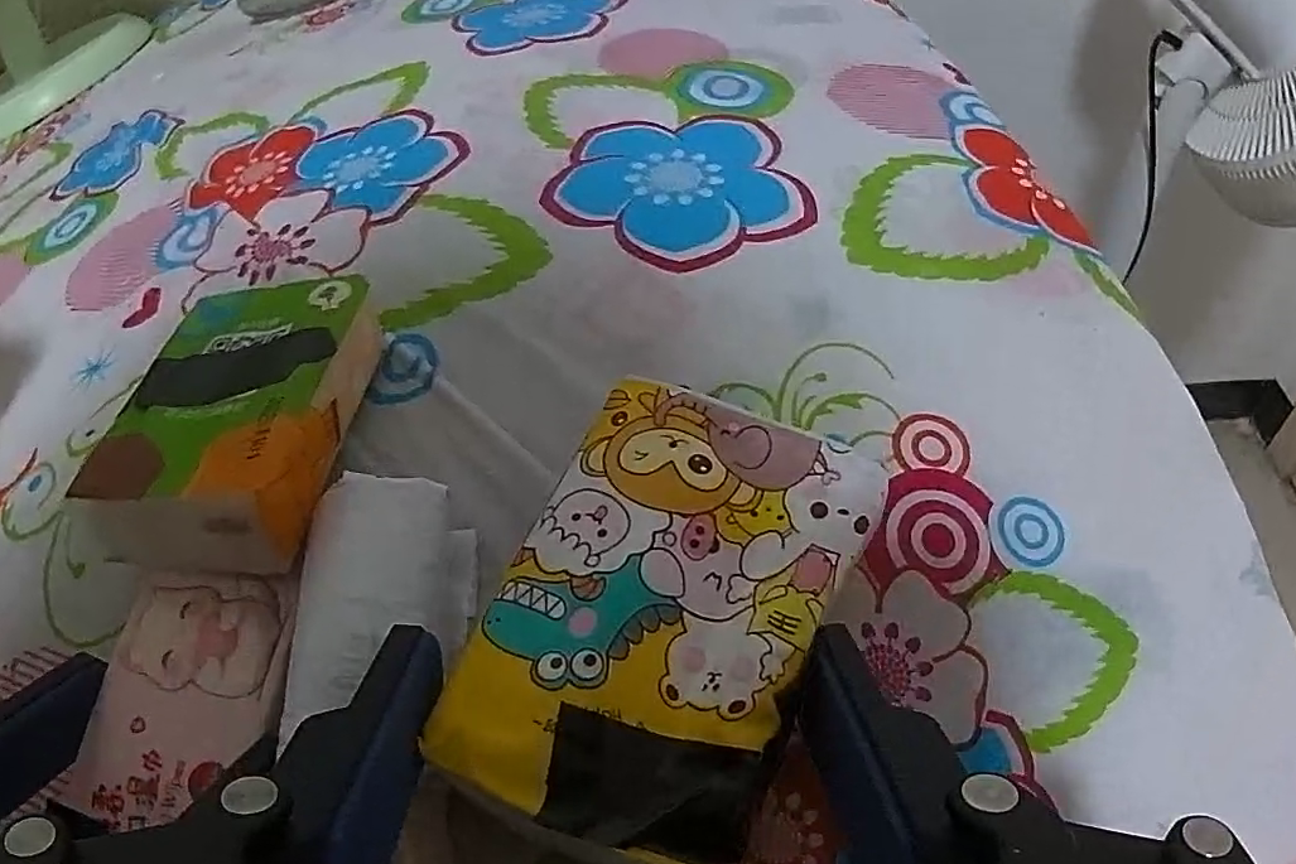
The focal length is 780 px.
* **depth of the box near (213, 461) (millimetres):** 134
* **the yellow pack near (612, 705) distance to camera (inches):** 4
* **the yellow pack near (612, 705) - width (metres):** 0.05
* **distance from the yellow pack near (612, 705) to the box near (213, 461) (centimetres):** 9
